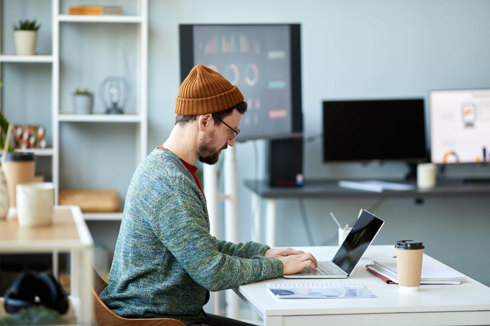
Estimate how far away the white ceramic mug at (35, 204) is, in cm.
211.8
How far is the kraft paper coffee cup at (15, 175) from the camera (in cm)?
222.1
